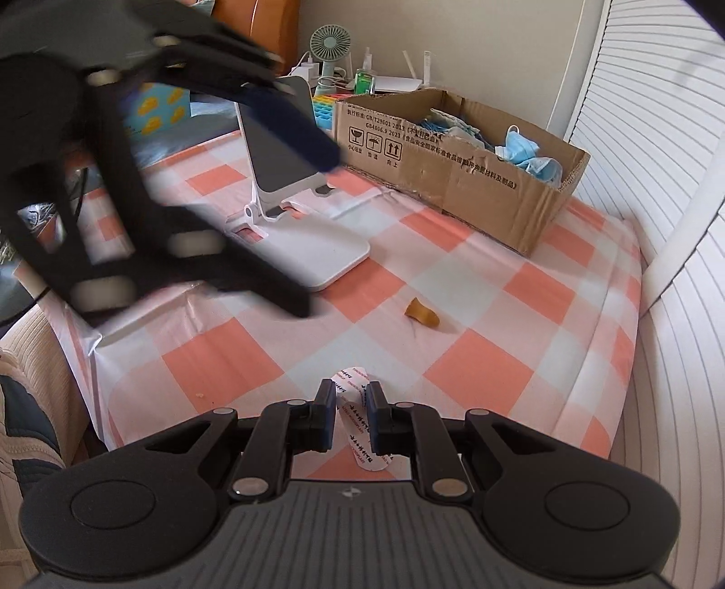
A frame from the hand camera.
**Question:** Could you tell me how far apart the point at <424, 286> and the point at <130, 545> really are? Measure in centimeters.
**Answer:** 23.7 cm.

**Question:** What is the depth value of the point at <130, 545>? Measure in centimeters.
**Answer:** 3.2 cm.

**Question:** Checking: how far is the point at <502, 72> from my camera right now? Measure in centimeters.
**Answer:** 74.3 cm.

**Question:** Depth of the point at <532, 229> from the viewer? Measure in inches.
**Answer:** 10.1 in.

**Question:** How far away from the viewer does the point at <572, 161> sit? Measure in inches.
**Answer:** 14.7 in.

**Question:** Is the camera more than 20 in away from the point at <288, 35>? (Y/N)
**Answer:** Y.

